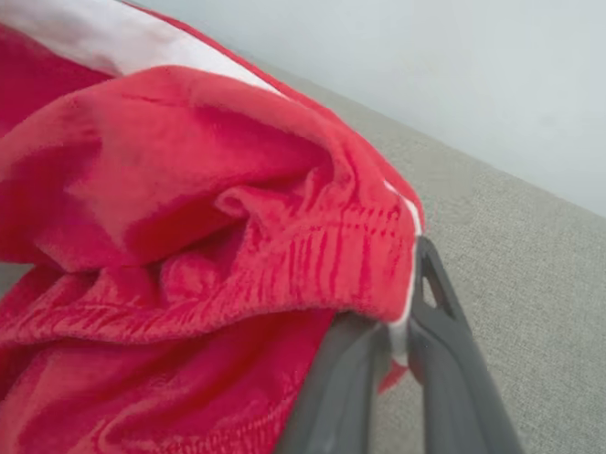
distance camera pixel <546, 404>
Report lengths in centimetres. I'd estimate 19.9 cm.
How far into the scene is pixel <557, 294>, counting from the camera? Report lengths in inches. The depth is 9.8 in.
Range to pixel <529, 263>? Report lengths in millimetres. Somewhere near 267 mm.
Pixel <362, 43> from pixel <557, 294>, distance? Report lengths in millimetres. They're about 404 mm apart.
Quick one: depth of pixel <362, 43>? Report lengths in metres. Looks like 0.539 m.
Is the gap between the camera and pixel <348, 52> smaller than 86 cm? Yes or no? Yes.
